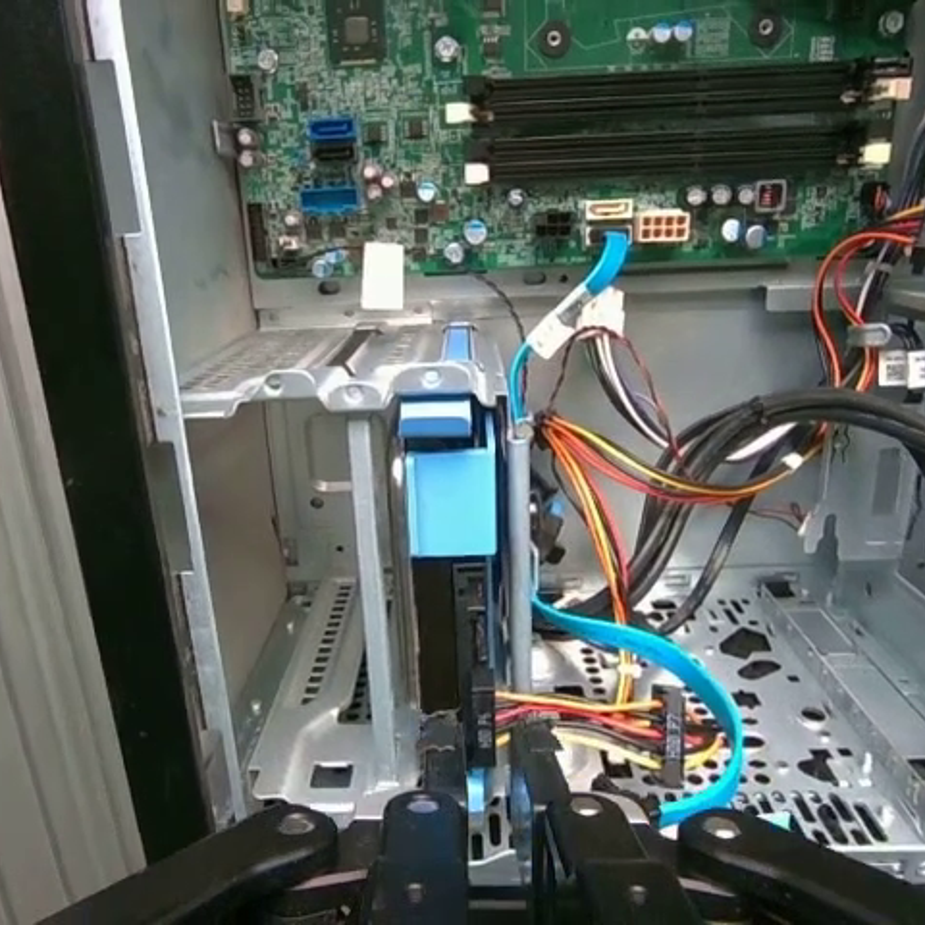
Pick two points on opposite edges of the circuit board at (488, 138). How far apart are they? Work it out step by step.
True size ≈ 23.1 cm
Opposite edges: (237, 138), (881, 138)
Apparent size = 881 - 237 = 644 px
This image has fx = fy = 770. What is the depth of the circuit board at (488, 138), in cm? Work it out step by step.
Depth = focal length * true size / apparent size = 770 * 23.1 / 644 = 27.6 cm
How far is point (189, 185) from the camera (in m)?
0.25
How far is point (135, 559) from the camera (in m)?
0.17
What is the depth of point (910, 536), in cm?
29.6
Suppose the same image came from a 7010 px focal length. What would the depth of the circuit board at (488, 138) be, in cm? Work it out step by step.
Depth = focal length * true size / apparent size = 7010 * 23.1 / 644 = 251.4 cm
